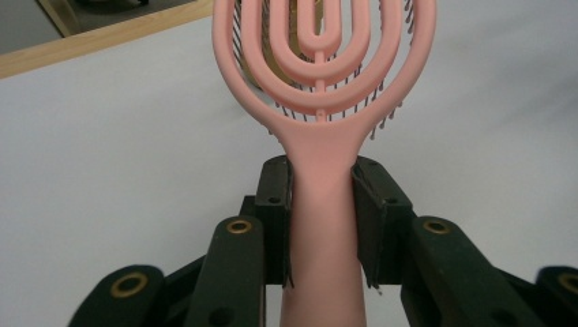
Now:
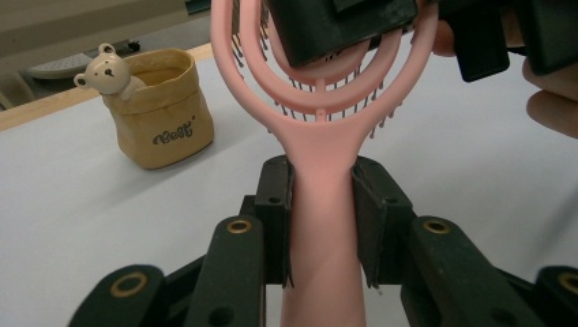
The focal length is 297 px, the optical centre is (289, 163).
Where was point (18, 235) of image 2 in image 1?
[165, 132]
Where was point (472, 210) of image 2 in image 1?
[558, 153]
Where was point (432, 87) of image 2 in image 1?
[524, 41]
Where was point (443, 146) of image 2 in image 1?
[533, 97]
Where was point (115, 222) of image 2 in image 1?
[244, 131]
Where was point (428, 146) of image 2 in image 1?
[518, 96]
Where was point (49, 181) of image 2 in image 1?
[176, 92]
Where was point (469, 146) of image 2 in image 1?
[558, 99]
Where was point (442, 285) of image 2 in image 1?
on the gripper
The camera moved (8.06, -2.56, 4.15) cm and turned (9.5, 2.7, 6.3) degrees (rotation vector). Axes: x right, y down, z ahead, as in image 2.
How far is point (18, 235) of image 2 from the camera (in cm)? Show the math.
Match in image 1: (165, 132)
Lens distortion: small
Corrected for the turn = (165, 132) rotated by (-9.5, -2.7, -6.3) degrees = (148, 196)
Shift in x = 148 − 18 = 130 px
Pixels from centre = 148 − 289 = -141 px
Depth = (focal length × move right − pixels from centre × move ahead) ÷ shift = (297 × 8.06 − (-141) × 4.15) ÷ 130 = (2393.82 − (-585.15)) ÷ 130 = 2978.97 ÷ 130 = 22.9 cm
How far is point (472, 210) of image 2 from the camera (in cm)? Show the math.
Match in image 1: (558, 153)
Lens distortion: small
Corrected for the turn = (558, 153) rotated by (-9.5, -2.7, -6.3) degrees = (534, 174)
Shift in x = 534 − 472 = 62 px
Pixels from centre = 534 − 289 = 245 px
Depth = (focal length × move right − pixels from centre × move ahead) ÷ shift = (297 × 8.06 − 245 × 4.15) ÷ 62 = (2393.82 − 1016.75) ÷ 62 = 1377.07 ÷ 62 = 22.2 cm
